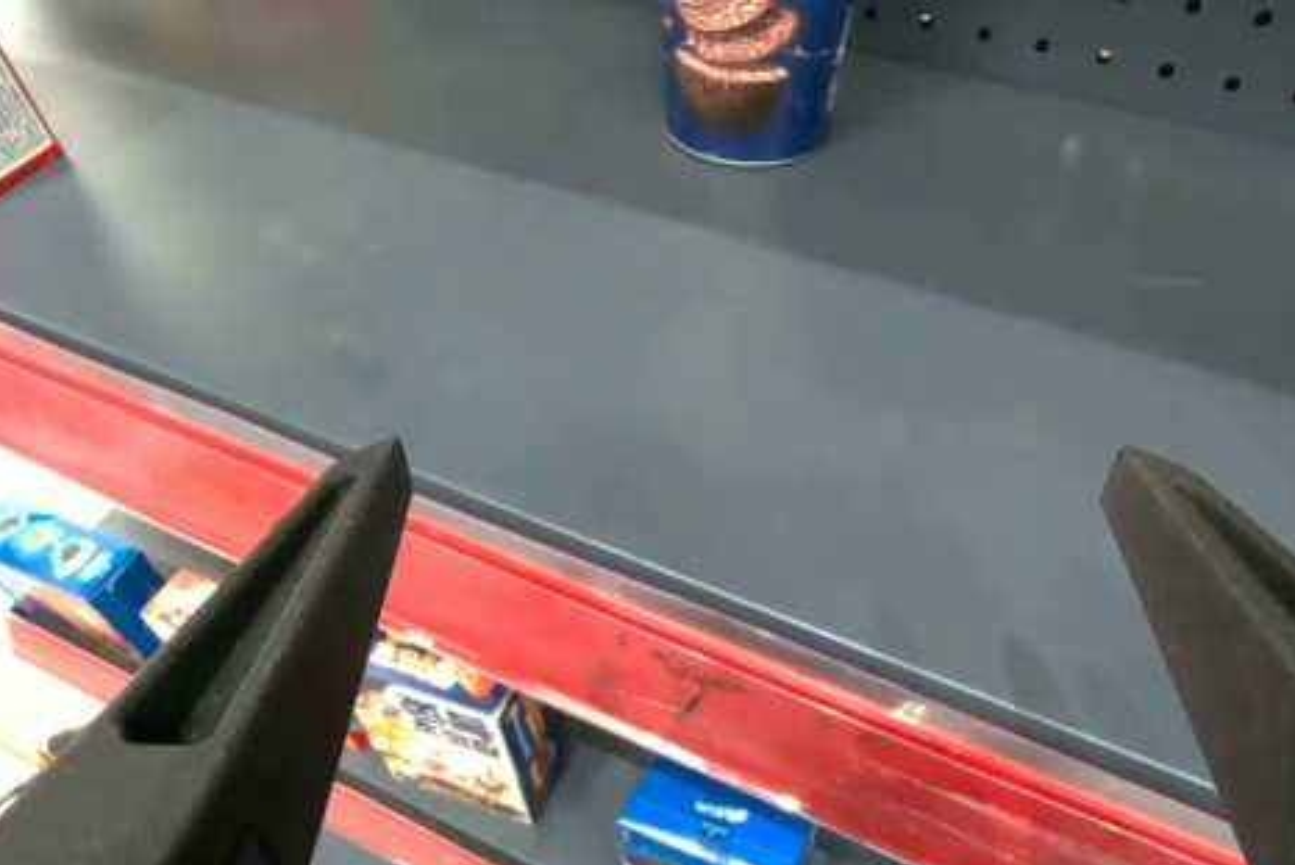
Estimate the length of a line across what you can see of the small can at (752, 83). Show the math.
Physical size ~ 6.3 cm
Edge pixels: (665, 83), (835, 83)
Size in pixels = 835 - 665 = 170 px
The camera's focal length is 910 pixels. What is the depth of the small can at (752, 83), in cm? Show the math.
Distance from the camera = focal length * physical size / size in pixels = 910 * 6.3 / 170 = 33.7 cm
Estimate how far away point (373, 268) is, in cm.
30.5
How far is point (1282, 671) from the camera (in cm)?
8.7
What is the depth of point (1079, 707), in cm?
21.2
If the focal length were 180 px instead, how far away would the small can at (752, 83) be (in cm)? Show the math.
Distance from the camera = focal length * physical size / size in pixels = 180 * 6.3 / 170 = 6.7 cm
